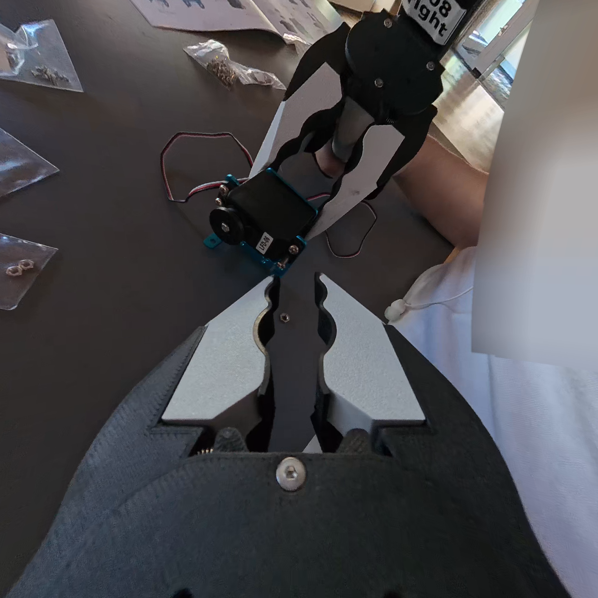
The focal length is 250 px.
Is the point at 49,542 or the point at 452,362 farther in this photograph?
the point at 452,362

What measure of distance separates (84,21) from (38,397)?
0.31 metres

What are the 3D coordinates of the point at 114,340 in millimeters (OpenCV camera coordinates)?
(-101, 22, 137)

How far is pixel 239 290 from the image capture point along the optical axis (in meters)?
0.18

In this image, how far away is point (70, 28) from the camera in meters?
0.21

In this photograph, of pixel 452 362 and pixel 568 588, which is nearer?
pixel 568 588

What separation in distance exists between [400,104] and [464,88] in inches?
262.22

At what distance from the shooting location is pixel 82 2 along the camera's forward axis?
8.92 inches

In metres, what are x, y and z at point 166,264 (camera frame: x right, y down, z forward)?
(-0.088, -0.023, 0.166)

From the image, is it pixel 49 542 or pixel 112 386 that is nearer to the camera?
pixel 49 542

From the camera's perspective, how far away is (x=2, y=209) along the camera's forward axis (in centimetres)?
13.7

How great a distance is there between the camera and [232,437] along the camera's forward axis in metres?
0.06

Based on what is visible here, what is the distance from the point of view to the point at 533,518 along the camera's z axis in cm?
10.9

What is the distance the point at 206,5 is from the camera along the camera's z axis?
30.6cm

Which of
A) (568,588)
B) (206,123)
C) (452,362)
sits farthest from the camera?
(206,123)

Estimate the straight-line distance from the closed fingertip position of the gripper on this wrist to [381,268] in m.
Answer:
0.14

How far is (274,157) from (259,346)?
0.13 m

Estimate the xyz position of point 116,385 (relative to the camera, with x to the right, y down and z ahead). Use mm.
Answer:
(-94, 45, 129)

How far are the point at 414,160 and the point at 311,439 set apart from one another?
0.951ft

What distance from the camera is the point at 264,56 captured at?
33.2 cm

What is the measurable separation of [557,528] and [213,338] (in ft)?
0.52

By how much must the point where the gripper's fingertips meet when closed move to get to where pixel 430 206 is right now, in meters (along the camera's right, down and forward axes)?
(0.165, -0.102, 0.160)

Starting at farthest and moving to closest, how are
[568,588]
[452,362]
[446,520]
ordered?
[452,362]
[568,588]
[446,520]

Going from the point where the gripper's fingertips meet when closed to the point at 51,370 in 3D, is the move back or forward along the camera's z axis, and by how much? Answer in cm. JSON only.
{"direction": "back", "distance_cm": 3.2}

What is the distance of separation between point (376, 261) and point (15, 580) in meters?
0.29

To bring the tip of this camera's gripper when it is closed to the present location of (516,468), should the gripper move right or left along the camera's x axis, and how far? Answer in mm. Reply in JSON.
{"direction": "right", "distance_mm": 104}

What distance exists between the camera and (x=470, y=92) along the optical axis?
15.570 feet
